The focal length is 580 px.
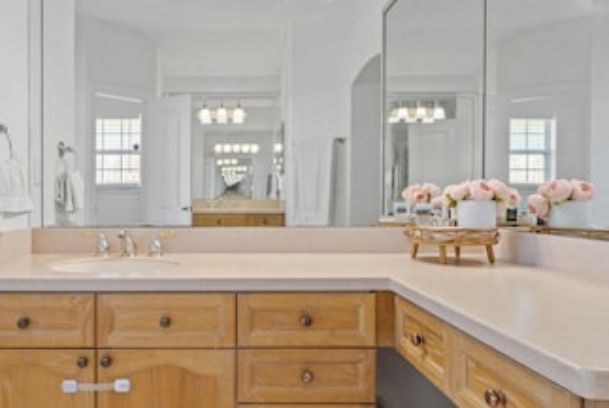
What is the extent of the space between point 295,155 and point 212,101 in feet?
1.30

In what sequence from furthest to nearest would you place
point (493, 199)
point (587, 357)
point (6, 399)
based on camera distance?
point (493, 199)
point (6, 399)
point (587, 357)

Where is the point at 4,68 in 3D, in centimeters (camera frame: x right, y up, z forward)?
(-107, 48, 197)

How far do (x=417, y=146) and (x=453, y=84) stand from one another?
277 millimetres

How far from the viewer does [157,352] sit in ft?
5.49

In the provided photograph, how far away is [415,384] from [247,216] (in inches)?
35.9

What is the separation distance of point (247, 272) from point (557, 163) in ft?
3.38

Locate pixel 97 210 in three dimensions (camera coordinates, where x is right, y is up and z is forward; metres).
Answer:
(-0.84, -0.03, 2.27)

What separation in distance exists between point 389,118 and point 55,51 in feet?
4.48

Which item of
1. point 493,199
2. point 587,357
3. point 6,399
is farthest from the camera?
point 493,199

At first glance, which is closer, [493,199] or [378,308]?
[378,308]

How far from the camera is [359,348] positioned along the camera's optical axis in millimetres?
1752

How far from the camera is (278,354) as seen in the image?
172 centimetres

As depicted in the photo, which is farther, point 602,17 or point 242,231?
point 242,231

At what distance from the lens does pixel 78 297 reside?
64.6 inches

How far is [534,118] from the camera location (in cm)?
203

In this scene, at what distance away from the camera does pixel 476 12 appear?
7.68 ft

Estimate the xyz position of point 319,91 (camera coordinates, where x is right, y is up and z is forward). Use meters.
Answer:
(0.05, 0.45, 2.36)

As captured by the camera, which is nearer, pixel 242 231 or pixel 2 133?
pixel 2 133

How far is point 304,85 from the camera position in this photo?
92.6 inches

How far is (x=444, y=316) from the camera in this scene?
4.38 ft

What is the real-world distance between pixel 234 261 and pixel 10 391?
0.82 metres

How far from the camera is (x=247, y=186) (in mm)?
2334
